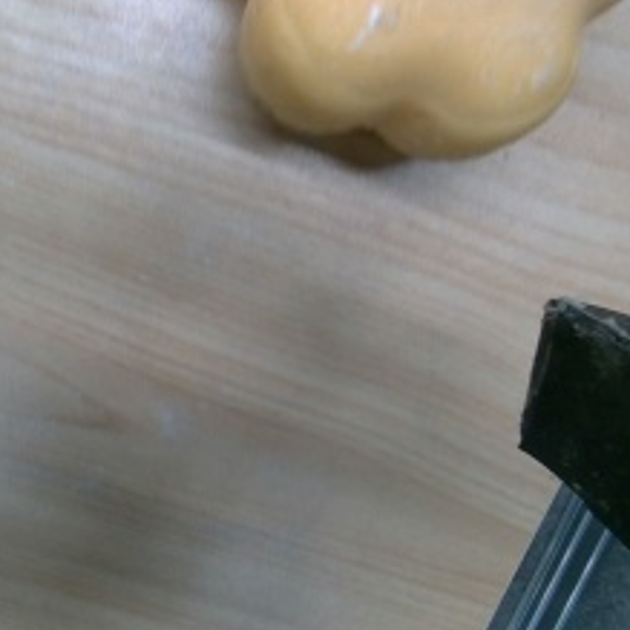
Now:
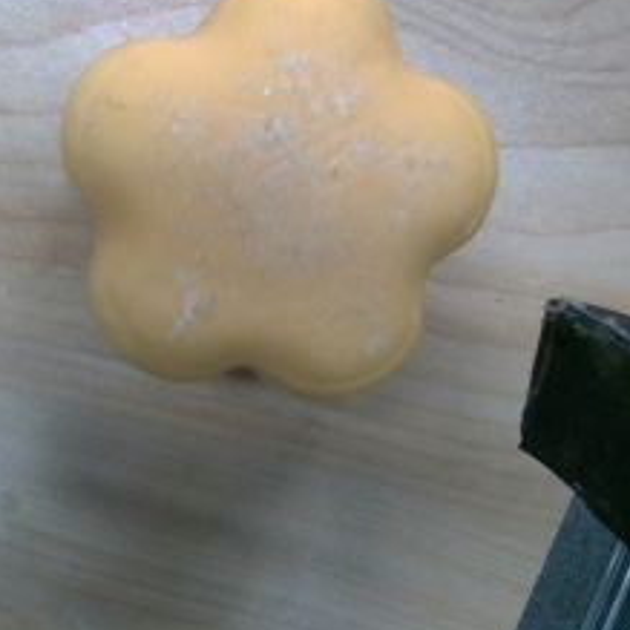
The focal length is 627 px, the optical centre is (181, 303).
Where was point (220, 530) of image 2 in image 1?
[315, 331]
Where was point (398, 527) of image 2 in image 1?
[484, 339]
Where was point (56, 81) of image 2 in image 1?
out of view
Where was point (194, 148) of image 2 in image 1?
out of view
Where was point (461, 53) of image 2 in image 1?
out of view
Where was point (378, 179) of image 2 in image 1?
out of view
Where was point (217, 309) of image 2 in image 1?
[400, 21]
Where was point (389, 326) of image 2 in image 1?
[557, 59]
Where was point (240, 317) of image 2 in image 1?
[420, 33]
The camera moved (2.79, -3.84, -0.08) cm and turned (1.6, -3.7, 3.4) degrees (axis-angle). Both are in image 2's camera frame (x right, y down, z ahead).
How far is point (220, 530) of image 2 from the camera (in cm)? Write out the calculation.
In image 1: (315, 331)
Lens distortion: small
With the camera's turn undone = (315, 331) rotated by (-1.6, 3.7, -3.4) degrees = (360, 340)
Shift in y = 340 - 530 = -190 px
Pixels from centre = 340 - 303 = 37 px
Depth = (focal length * move down - pixels from centre * move ahead) / shift = (627 * (-3.84) - 37 * (-0.08)) / (-190) = (-2407.68 - (-2.96)) / (-190) = -2404.72 / (-190) = 12.7 cm
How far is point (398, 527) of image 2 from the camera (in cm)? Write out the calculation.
In image 1: (484, 339)
Lens distortion: small
With the camera's turn undone = (484, 339) rotated by (-1.6, 3.7, -3.4) degrees = (538, 338)
Shift in y = 338 - 527 = -189 px
Pixels from centre = 338 - 303 = 35 px
Depth = (focal length * move down - pixels from centre * move ahead) / shift = (627 * (-3.84) - 35 * (-0.08)) / (-189) = (-2407.68 - (-2.8)) / (-189) = -2404.88 / (-189) = 12.7 cm
